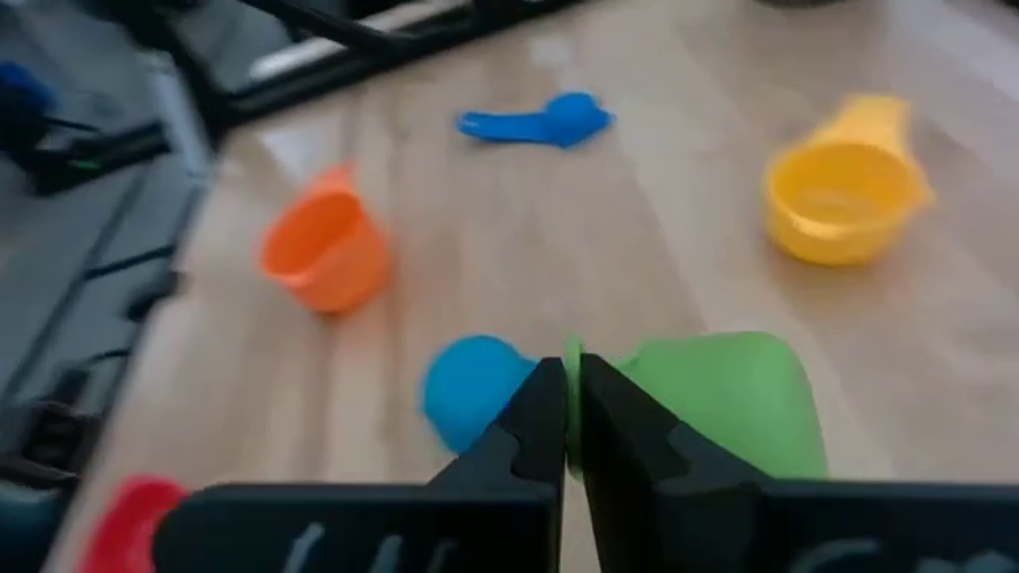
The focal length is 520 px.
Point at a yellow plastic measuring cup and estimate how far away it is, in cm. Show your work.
Pixel: (847, 182)
Edge pixels: (781, 245), (906, 142)
Apparent size = sqrt((906 - 781)^2 + (245 - 142)^2) = 162 px
Real size ≈ 8.4 cm
Depth = focal length * real size / apparent size = 520 * 8.4 / 162 = 27.0 cm
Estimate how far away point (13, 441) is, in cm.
31.1
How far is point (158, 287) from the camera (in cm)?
44.9
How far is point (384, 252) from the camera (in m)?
0.377
